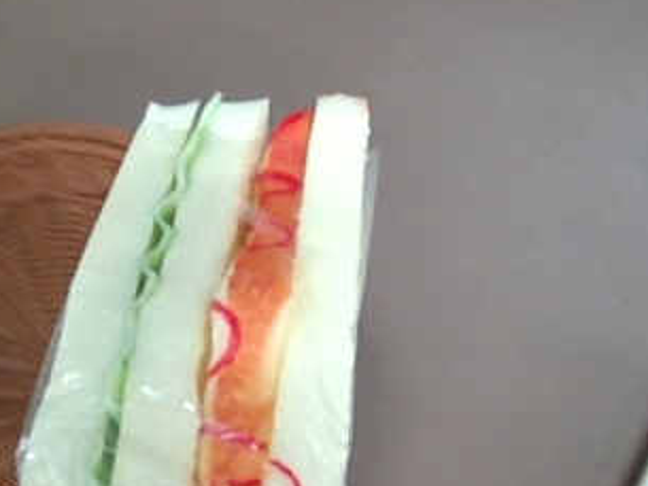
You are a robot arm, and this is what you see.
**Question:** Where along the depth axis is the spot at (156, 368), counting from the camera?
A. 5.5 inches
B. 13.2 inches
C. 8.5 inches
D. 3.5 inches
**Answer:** A.

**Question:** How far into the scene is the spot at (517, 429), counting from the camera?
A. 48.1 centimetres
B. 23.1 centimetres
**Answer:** A.

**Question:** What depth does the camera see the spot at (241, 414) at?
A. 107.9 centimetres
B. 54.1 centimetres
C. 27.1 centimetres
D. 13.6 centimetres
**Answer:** D.

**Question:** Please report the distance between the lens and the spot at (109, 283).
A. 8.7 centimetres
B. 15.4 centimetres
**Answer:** B.

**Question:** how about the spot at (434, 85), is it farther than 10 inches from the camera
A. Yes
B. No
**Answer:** A.

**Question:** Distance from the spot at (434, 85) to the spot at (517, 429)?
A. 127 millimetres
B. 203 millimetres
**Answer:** B.

